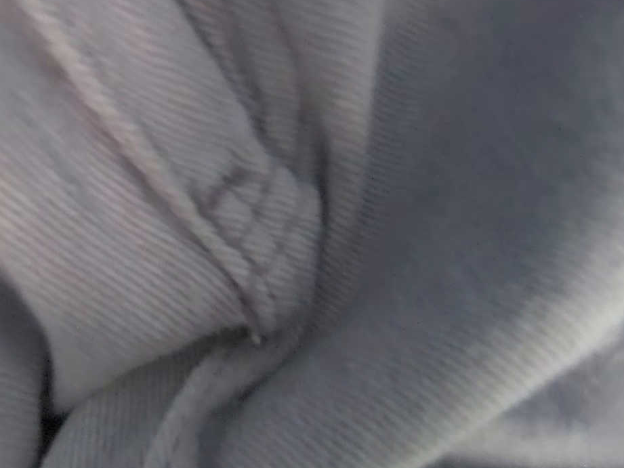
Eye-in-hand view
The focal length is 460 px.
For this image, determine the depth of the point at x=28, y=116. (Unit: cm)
6.5
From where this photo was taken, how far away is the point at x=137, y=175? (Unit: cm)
7.2
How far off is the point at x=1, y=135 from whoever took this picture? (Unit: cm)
6.2
